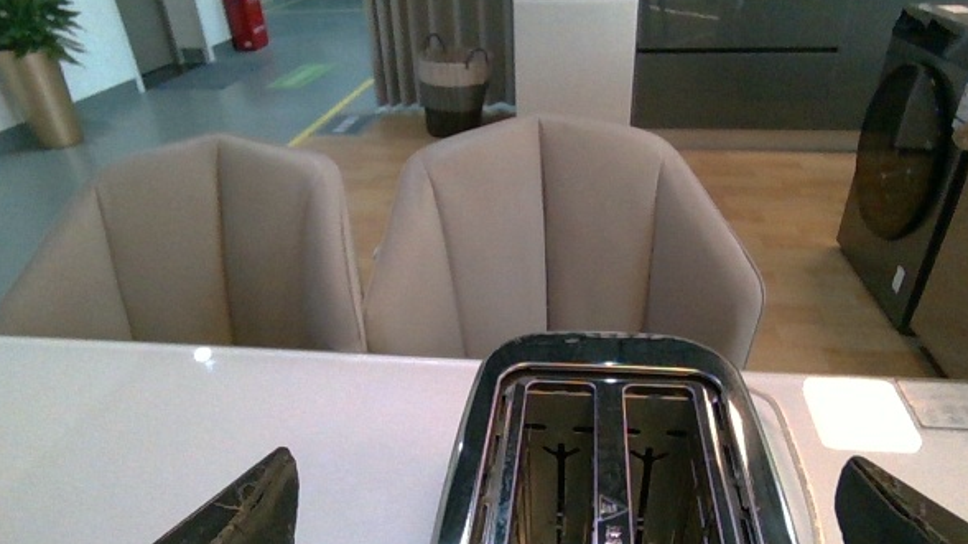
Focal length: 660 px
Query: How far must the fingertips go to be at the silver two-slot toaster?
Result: Around 19 cm.
